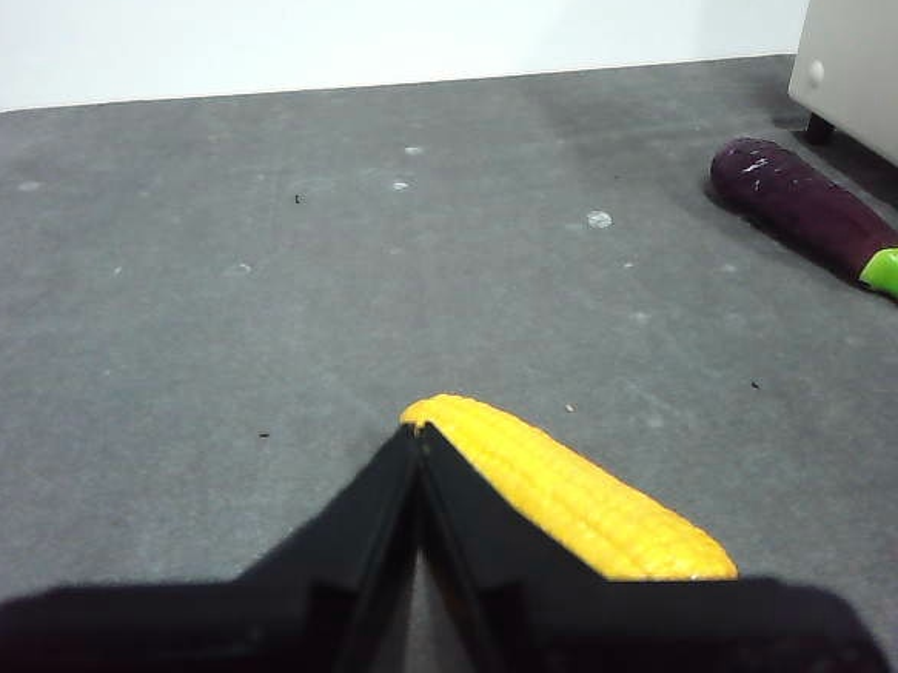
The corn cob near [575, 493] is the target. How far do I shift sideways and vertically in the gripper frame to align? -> 4.7 centimeters right, 5.8 centimeters down.
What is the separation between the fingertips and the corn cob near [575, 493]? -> 10.6 centimeters.
